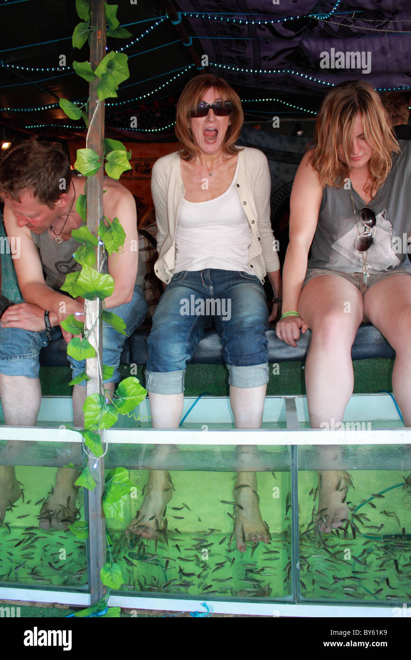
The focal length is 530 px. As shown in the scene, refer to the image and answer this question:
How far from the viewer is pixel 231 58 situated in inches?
106

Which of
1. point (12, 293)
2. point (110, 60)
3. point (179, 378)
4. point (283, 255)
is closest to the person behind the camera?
point (110, 60)

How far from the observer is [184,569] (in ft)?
4.56

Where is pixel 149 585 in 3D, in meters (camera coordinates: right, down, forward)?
(-0.15, 0.66, 1.39)

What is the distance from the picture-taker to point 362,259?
179 centimetres

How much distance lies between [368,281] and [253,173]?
0.61 metres

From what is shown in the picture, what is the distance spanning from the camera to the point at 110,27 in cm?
134

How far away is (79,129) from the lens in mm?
3971

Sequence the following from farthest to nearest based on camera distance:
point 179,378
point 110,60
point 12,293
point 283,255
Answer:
1. point 283,255
2. point 12,293
3. point 179,378
4. point 110,60

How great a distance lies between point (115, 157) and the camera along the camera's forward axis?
1293mm

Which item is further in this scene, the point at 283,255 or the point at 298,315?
the point at 283,255

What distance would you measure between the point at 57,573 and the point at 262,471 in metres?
0.61

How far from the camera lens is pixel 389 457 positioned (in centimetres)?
131

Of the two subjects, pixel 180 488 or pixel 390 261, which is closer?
pixel 180 488

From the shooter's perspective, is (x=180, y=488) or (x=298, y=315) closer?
(x=180, y=488)

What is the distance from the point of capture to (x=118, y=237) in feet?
4.27

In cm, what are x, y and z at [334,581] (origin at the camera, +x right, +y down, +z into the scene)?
(32, 62, 132)

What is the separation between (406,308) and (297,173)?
62 centimetres

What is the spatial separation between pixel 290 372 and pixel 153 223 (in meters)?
1.15

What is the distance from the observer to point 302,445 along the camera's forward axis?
51.6 inches

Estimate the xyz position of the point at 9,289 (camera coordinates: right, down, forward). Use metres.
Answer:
(-0.73, -0.15, 2.00)
